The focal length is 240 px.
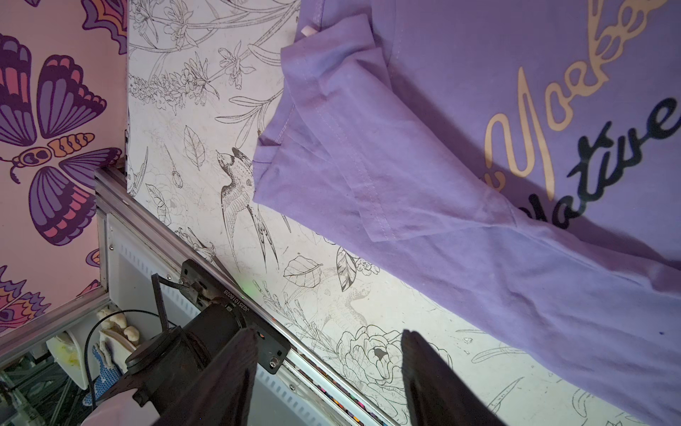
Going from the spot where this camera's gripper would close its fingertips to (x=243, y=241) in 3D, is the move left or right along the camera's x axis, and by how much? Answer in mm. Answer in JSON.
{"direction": "left", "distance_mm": 110}

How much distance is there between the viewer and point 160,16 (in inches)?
9.95

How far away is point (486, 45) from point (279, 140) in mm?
180

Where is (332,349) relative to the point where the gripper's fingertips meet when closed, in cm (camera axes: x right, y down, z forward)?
(0.4, 11.6, 20.6)

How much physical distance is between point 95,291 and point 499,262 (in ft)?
2.357

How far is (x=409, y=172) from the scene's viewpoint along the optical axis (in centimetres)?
19.8

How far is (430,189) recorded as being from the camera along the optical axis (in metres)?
0.195

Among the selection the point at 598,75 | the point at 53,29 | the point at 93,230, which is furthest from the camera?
the point at 93,230

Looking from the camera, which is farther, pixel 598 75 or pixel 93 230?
pixel 93 230

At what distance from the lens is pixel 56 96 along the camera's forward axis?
30.6 cm

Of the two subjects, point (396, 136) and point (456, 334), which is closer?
point (396, 136)

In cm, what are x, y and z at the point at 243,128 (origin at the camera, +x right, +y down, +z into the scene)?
(-9.2, -7.9, 25.5)

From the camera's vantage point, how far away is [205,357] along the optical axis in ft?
0.987

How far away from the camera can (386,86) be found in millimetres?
185

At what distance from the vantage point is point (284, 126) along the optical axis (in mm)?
235

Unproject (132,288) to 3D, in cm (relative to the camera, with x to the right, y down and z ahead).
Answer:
(-37.5, 14.2, 45.5)

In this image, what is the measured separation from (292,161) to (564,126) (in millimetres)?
208

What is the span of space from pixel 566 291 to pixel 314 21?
279mm

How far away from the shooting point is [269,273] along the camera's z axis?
0.305 m

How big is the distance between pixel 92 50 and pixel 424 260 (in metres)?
0.473

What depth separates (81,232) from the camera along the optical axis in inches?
16.76

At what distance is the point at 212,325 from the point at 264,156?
0.229 meters

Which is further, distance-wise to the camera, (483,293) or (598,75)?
(483,293)

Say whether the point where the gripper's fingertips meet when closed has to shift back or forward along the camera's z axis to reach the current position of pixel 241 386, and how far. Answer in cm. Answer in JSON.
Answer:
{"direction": "back", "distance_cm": 2.2}

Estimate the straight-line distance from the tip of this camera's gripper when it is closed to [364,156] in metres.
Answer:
0.151

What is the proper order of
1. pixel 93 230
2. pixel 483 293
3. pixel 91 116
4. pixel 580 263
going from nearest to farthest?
pixel 580 263
pixel 483 293
pixel 91 116
pixel 93 230

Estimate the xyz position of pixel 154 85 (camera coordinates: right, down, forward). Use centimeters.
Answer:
(-20.9, -13.7, 28.5)
